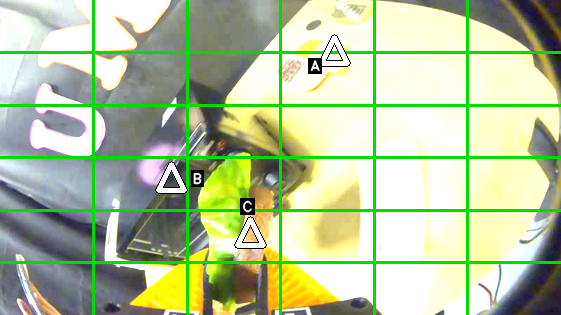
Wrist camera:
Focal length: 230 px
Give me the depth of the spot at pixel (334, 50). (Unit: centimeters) 43.1 centimetres.
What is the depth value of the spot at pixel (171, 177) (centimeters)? 24.2 centimetres.
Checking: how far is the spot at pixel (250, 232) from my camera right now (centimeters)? 11.4 centimetres.
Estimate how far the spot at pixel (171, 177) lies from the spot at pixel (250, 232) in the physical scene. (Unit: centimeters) 17.0 centimetres.
